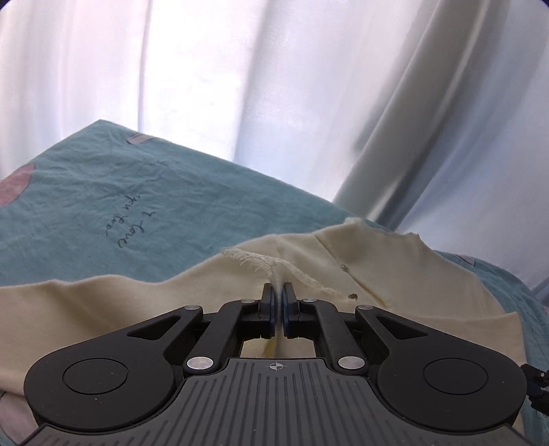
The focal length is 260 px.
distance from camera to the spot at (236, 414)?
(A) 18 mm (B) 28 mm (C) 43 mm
(C) 43 mm
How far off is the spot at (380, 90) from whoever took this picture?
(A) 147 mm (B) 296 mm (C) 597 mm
(B) 296 mm
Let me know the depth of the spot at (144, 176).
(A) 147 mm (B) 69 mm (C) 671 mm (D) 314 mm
(D) 314 mm
